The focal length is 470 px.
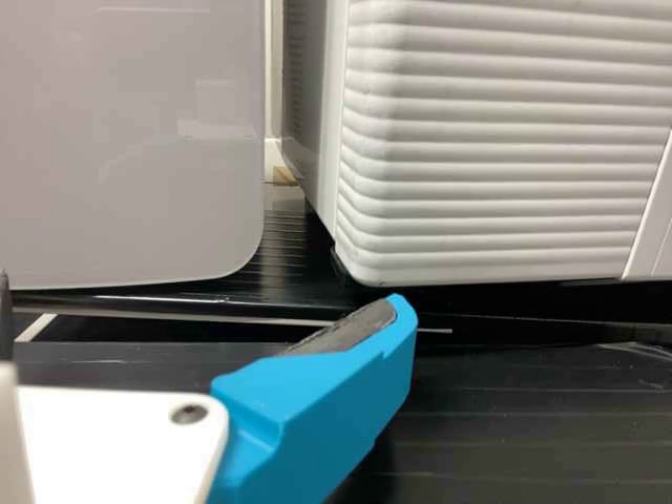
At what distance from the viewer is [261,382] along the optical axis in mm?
90

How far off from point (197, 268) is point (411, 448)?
0.15m

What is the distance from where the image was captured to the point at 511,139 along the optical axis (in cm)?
21.9

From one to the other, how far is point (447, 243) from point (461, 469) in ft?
0.34

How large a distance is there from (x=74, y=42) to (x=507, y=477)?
0.26 metres

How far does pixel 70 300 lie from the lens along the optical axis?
0.901 feet

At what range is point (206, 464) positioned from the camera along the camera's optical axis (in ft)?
0.21

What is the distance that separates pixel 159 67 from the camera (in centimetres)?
22.5

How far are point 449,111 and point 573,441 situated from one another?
15.4cm

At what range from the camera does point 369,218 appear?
0.23 m

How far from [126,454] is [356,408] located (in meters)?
0.05

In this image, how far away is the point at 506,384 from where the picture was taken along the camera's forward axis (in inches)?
9.48

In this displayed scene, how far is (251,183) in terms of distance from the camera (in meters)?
0.26

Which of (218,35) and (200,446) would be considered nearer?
(200,446)

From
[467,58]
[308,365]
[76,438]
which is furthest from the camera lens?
[467,58]

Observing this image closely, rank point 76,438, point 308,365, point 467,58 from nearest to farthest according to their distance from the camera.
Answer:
point 76,438, point 308,365, point 467,58

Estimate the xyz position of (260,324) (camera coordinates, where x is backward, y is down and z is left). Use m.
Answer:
(-0.294, 0.046, 0.046)

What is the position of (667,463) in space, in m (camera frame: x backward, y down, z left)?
(-0.198, 0.089, -0.140)

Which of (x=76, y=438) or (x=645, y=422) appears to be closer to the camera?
(x=76, y=438)

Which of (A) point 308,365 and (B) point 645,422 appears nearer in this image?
(A) point 308,365

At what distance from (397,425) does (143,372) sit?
0.416 ft

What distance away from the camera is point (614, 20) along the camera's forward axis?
0.663 ft

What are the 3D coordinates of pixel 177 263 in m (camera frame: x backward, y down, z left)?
(-0.274, 0.007, 0.091)
